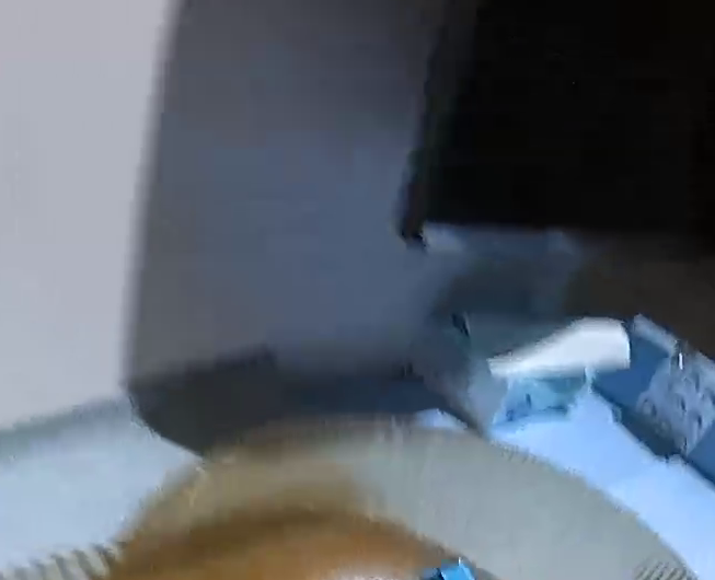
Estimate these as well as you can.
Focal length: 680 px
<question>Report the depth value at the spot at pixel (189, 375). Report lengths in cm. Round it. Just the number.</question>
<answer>40</answer>
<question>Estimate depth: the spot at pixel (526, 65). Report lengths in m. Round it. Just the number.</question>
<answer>0.31</answer>
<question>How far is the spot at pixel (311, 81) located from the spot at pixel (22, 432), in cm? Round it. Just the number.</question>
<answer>25</answer>
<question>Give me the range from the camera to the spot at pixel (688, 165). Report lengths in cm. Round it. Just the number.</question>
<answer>45</answer>
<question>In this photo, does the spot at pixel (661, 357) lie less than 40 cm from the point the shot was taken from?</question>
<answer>No.</answer>
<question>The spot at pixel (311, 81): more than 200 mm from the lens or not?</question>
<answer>Yes.</answer>
